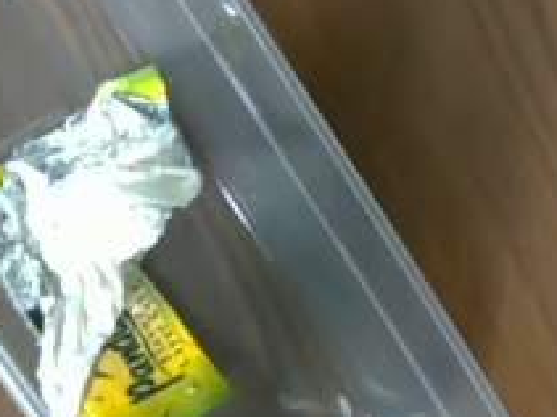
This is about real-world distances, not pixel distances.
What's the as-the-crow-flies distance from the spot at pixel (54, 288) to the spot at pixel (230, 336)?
9.1 cm

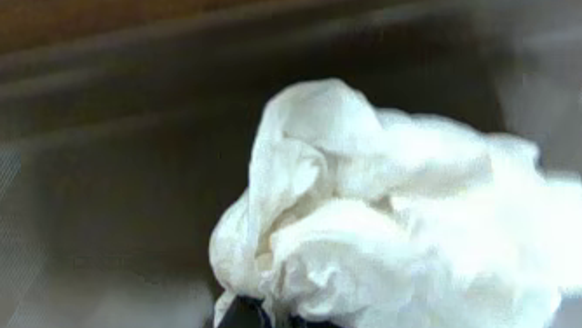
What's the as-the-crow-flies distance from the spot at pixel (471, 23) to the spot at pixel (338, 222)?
4.3 cm

